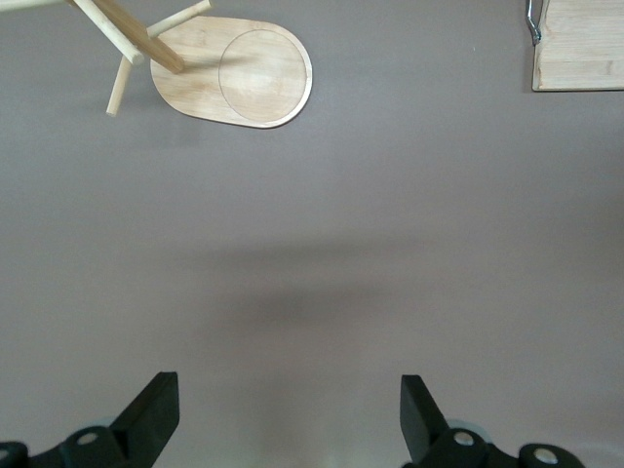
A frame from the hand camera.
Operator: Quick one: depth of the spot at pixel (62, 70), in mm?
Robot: Depth: 511 millimeters.
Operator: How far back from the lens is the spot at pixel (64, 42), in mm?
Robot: I'd estimate 504 millimeters.
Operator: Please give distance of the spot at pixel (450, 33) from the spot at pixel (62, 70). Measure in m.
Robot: It comes to 0.533 meters.
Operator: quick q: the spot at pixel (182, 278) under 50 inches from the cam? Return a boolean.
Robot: True
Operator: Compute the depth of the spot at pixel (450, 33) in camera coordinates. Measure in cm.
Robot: The depth is 51.3 centimeters.
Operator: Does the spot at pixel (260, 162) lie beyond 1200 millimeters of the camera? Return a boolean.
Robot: False
